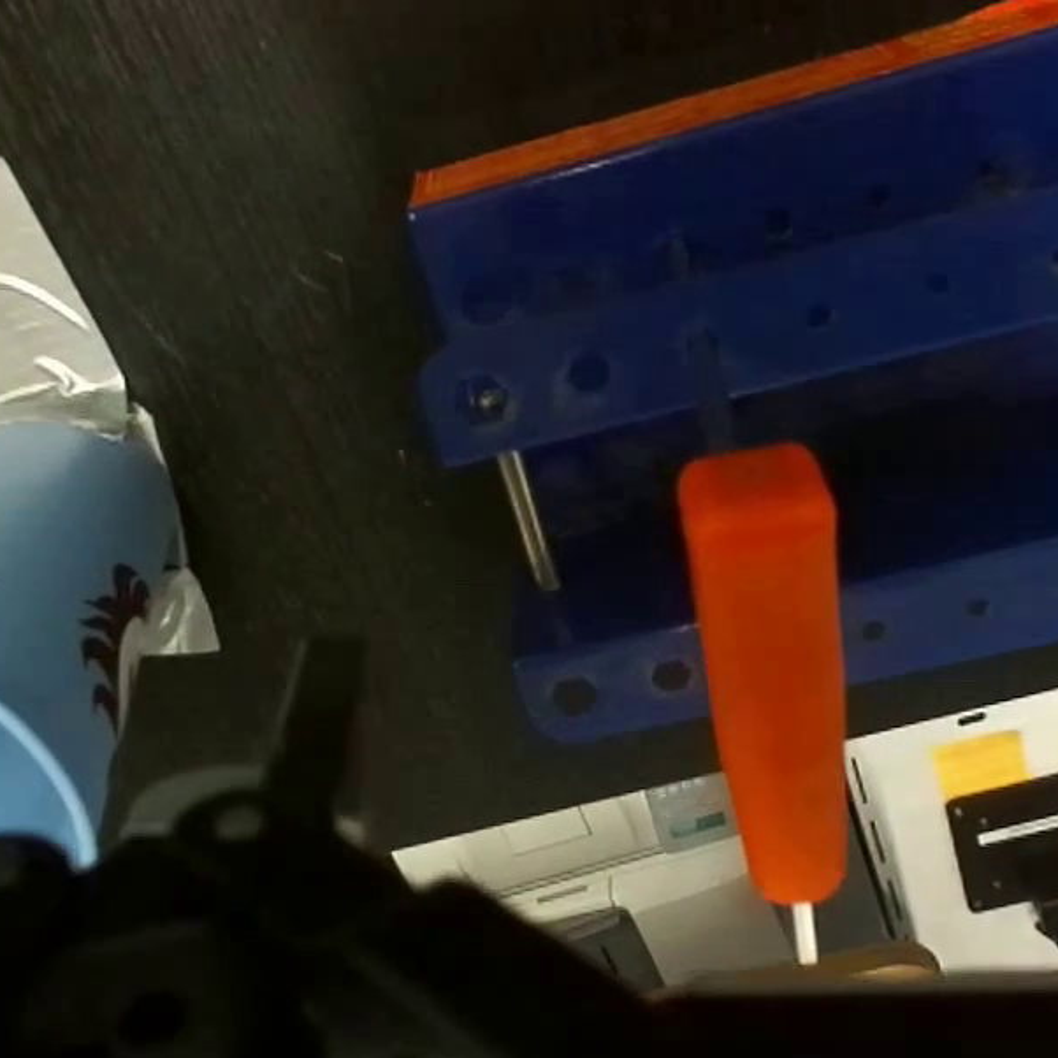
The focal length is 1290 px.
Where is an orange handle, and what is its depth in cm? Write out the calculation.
Location: (758, 507)
Endpoints: (709, 687), (842, 666)
Apparent size = √((842 - 709)² + (687 - 666)²) = 135 px
Actual size ≈ 1.6 cm
Depth = focal length · actual size / apparent size = 1290 · 1.6 / 135 = 15.3 cm
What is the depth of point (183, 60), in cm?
28.0
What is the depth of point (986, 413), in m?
0.294
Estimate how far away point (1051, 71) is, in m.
0.203
